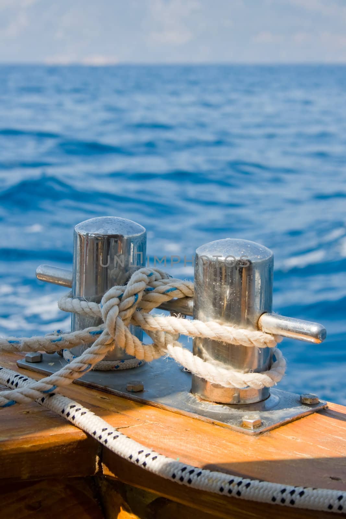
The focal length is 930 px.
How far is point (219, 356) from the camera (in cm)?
100.4
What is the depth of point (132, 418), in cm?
97.8
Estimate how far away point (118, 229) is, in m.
1.08
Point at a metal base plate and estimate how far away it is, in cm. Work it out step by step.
Pixel: (179, 395)
Opposite edges: (17, 362), (326, 405)
Apparent size = √((326 - 17)² + (405 - 362)²) = 312 px
Actual size ≈ 35.0 cm
Distance from the camera = focal length × actual size / apparent size = 930 × 35.0 / 312 = 104.3 cm
